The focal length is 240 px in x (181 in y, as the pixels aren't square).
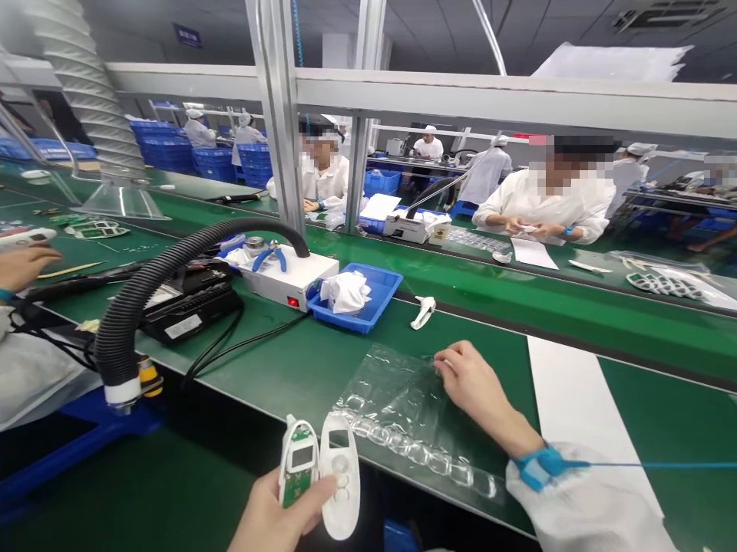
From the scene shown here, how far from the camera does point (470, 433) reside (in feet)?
1.110

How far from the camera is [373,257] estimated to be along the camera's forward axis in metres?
0.966

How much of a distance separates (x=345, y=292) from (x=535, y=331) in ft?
1.393

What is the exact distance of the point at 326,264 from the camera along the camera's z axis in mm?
503

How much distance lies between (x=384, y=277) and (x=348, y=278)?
17.8 cm

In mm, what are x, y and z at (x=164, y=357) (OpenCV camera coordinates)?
(-342, 181, 397)

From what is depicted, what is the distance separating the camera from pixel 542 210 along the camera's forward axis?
1.012m

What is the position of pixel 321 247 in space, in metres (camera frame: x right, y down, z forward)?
(-0.319, -0.260, 1.595)

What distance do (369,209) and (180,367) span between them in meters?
0.921

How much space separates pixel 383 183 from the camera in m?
3.032

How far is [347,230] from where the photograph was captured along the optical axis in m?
0.900

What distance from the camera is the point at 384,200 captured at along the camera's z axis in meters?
1.051

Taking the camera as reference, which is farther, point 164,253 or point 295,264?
point 295,264

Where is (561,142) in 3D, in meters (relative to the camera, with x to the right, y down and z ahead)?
(0.679, -0.628, 0.838)

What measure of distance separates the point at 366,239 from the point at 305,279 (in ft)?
1.733

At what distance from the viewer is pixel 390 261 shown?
96.7cm

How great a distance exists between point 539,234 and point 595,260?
0.996ft

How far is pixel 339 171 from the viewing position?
3.819 feet

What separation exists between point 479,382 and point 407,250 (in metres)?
0.694
